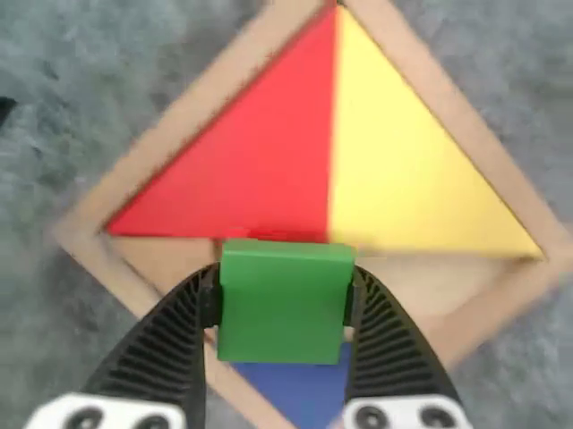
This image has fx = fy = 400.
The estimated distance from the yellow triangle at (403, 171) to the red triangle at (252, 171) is 47 mm.
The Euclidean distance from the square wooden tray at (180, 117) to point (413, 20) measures 78 mm.
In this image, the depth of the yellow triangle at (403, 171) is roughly 127 mm.
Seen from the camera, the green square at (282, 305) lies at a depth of 110 mm.
